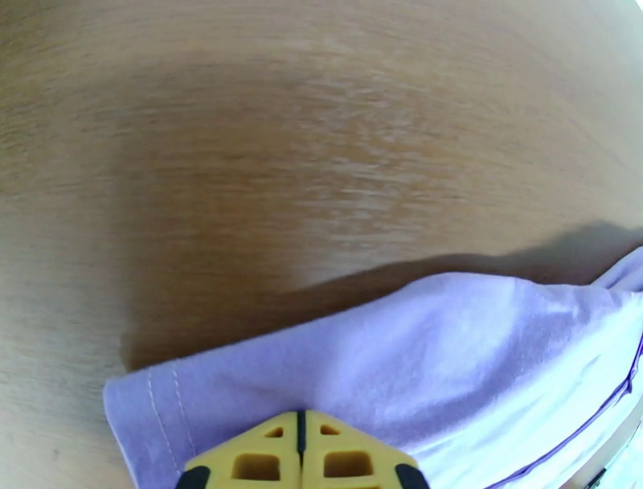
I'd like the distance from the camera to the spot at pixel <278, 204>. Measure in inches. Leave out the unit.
3.1
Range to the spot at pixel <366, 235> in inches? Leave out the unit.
3.4
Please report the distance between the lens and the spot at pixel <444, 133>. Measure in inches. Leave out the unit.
3.4
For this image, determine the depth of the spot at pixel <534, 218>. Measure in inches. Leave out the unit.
3.9
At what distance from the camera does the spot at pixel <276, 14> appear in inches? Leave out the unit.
2.7
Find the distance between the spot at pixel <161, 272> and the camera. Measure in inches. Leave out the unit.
3.0
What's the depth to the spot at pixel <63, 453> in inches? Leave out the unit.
3.1
